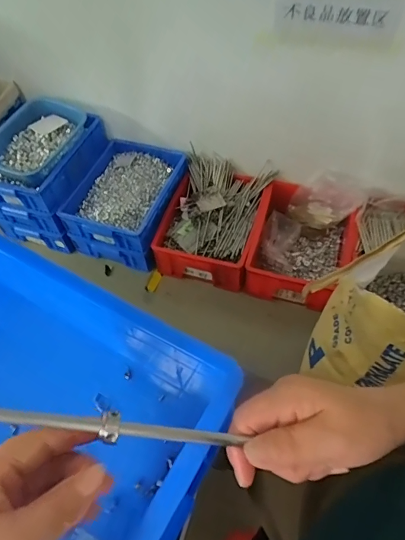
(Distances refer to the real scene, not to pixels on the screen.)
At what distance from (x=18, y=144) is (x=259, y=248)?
3.133 ft

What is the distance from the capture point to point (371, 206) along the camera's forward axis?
1.335 m

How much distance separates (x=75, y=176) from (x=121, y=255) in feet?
1.115

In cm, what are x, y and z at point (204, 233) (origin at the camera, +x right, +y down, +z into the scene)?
(0.7, -12.4, 141.6)

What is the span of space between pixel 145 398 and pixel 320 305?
0.964 m

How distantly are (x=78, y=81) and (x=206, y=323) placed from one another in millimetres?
1073

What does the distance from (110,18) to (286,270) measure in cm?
99.1

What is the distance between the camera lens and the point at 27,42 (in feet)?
5.092

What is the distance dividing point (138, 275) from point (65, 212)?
33.8 centimetres

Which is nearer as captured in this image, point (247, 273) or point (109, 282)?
point (247, 273)

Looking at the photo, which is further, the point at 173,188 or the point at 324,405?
the point at 173,188

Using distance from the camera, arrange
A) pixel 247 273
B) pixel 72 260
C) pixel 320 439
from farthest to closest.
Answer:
pixel 72 260
pixel 247 273
pixel 320 439

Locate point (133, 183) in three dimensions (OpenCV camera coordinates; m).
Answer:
(-0.257, -0.323, 1.547)

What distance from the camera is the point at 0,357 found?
0.437 metres

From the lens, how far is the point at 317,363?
98.3 cm

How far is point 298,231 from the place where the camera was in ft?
4.858

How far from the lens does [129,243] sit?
1.385 m

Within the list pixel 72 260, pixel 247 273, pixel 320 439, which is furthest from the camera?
pixel 72 260

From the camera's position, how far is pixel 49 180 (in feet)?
4.642

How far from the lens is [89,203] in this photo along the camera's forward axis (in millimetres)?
1470

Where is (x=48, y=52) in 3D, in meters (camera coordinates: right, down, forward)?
(-0.575, -0.814, 1.552)

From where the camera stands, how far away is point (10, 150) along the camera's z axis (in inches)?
58.62

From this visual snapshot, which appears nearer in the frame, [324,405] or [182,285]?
[324,405]
